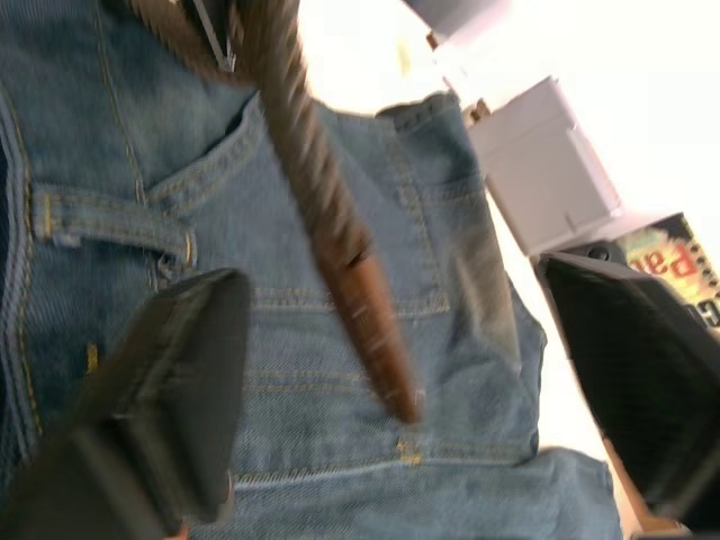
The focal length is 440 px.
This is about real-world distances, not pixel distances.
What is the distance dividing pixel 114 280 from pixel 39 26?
9.6cm

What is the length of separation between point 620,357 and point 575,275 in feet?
0.067

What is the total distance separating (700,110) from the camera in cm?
56.3

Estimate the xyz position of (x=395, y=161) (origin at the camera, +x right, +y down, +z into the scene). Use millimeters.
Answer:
(28, -83, 357)

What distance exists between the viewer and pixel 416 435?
241 millimetres

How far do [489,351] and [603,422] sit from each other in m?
0.255

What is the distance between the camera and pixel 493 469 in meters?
0.269

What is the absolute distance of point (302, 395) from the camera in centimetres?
19.2

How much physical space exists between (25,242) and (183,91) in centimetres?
10.8

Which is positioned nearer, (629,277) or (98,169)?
(629,277)

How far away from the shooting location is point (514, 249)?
559 mm

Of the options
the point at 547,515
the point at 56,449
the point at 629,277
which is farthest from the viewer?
the point at 547,515

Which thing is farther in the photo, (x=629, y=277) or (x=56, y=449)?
(x=629, y=277)

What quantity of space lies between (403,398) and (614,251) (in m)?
0.556

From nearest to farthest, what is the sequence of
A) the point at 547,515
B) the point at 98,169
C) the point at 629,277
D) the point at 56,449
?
the point at 56,449
the point at 629,277
the point at 98,169
the point at 547,515

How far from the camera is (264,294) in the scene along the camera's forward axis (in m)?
0.202

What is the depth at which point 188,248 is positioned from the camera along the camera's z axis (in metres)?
0.173

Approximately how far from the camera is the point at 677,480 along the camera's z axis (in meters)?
0.064

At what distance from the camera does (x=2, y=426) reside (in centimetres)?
10.8

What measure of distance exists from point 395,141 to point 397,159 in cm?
1.9

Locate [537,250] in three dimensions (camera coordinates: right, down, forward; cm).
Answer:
(22.5, -1.7, 56.1)

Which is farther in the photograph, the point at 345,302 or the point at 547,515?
the point at 547,515

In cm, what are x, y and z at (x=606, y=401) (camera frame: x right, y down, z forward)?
(4.4, 2.5, 7.8)
